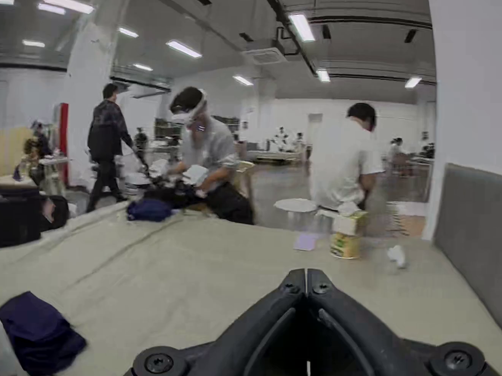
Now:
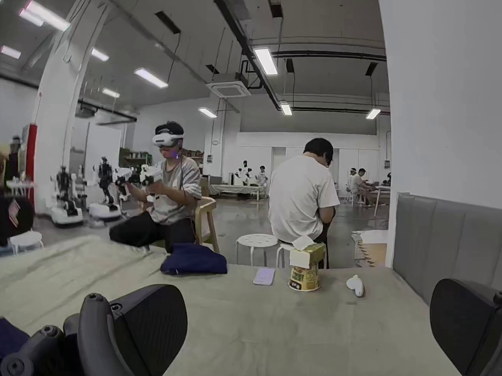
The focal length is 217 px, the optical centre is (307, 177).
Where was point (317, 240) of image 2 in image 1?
[360, 206]
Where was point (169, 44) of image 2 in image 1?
[200, 16]
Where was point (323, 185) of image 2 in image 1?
[368, 151]
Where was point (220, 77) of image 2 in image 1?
[254, 44]
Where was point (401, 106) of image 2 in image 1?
[448, 73]
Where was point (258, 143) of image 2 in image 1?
[294, 110]
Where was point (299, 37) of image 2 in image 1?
[334, 2]
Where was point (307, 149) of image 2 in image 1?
[351, 114]
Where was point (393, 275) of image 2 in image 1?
[433, 247]
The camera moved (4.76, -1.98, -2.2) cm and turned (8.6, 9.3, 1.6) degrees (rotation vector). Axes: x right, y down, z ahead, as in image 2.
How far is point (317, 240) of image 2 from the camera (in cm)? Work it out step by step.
Same point in image 1: (360, 206)
Lens distortion: small
With the camera's turn undone = (360, 206) rotated by (-8.6, -9.3, -1.6) degrees = (326, 238)
Shift in x = 326 - 317 = 9 px, too small to triangulate
Depth ≈ 138.0 cm
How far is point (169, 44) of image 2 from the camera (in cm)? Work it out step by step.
Same point in image 1: (200, 16)
Lens distortion: too large to triangulate
Depth ≈ 549.4 cm
